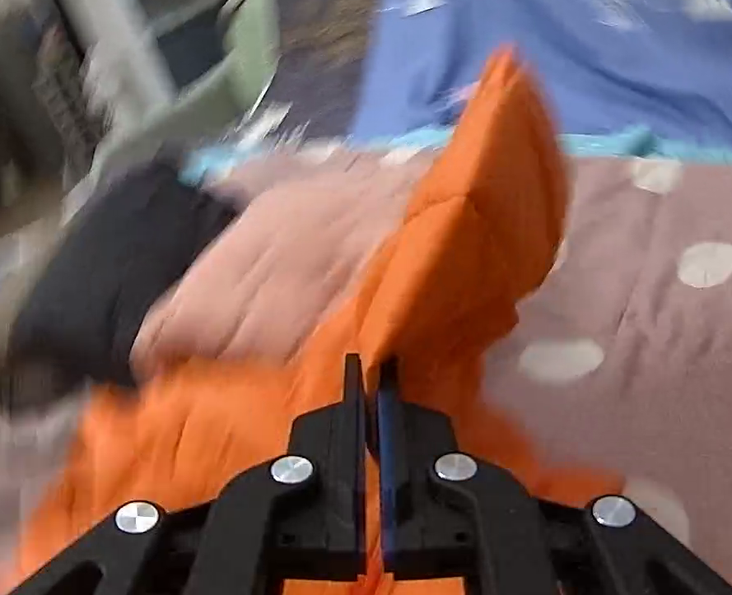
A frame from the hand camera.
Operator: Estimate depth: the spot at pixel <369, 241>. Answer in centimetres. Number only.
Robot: 36.7
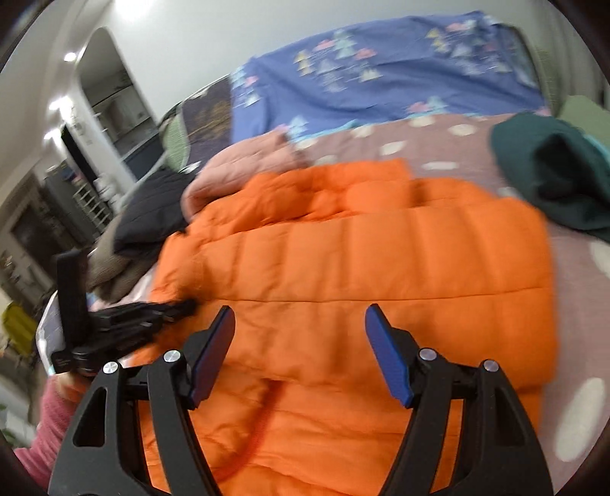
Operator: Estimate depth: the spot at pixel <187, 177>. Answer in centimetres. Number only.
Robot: 53.4
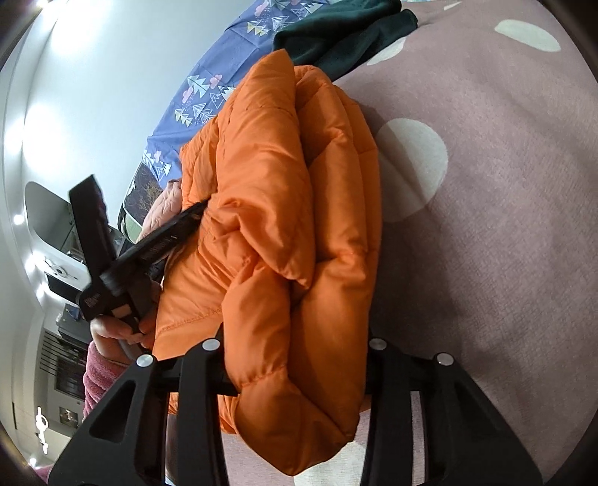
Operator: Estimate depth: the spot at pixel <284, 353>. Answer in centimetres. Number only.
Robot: 6.9
